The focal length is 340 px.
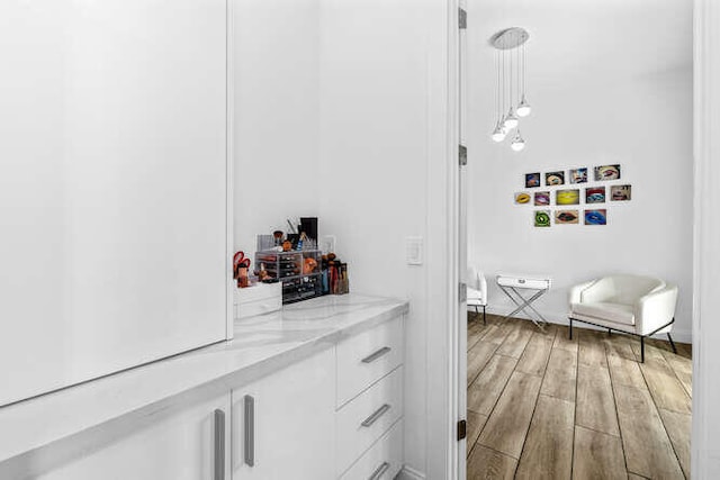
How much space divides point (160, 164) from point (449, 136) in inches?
44.4

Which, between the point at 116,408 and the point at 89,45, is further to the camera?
the point at 89,45

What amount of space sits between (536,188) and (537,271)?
1099 millimetres

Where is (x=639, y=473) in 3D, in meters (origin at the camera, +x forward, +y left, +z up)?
(1.70, -1.38, -1.15)

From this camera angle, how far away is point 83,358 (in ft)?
2.54

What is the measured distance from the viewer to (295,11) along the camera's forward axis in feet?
6.06

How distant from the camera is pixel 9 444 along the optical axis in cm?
56

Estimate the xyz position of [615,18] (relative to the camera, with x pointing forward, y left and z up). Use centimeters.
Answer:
(261, -194, 168)

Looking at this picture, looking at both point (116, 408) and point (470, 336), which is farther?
point (470, 336)

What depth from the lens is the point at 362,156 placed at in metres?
1.77

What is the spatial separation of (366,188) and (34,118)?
4.13ft

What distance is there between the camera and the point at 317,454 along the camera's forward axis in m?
1.12

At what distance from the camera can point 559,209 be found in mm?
4371

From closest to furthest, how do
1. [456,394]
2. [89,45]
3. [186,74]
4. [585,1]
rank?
[89,45] → [186,74] → [456,394] → [585,1]

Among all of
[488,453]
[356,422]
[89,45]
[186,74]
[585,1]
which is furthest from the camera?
[585,1]

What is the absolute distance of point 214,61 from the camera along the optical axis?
1066 mm

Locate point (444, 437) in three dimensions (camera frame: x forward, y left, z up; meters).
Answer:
(1.49, -0.37, -0.86)

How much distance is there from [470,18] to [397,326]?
2.49m

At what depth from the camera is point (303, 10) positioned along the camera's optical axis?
1888 mm

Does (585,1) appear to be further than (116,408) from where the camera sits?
Yes

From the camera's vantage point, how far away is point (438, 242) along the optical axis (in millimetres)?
1522

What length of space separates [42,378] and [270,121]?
1369 millimetres

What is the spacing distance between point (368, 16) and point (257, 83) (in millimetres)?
673
